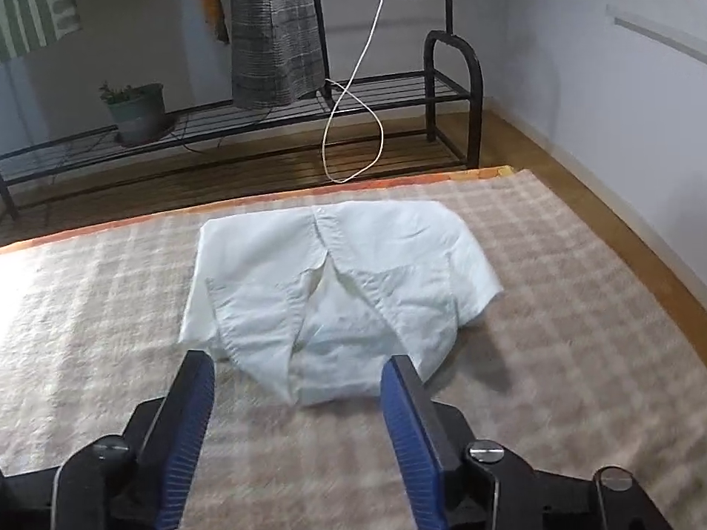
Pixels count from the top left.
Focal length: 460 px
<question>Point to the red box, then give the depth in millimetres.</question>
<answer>no red box in view</answer>
